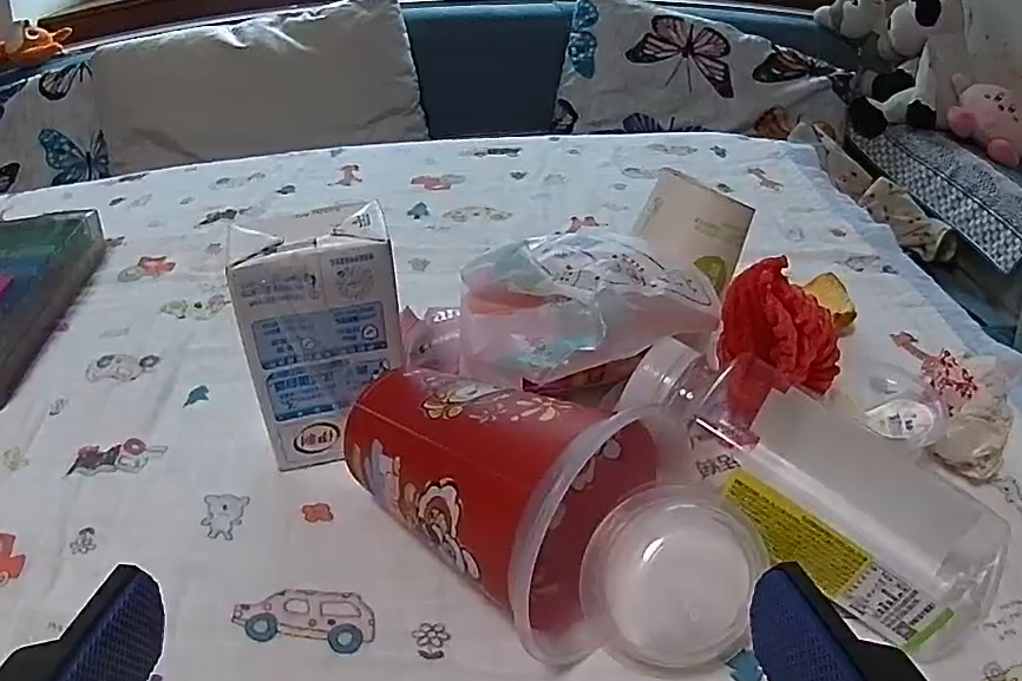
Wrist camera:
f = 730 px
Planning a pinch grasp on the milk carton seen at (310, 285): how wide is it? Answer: 62 millimeters
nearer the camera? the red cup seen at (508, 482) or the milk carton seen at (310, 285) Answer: the red cup
